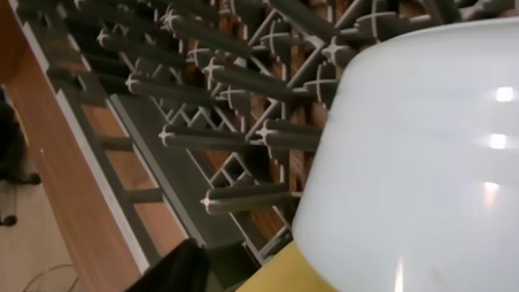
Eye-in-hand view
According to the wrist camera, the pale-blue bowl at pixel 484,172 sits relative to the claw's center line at 3 cm up.
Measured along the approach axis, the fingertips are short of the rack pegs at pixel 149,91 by 17 cm.
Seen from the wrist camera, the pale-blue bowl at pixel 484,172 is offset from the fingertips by 4 cm to the right.
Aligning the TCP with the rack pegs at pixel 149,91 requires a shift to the left.
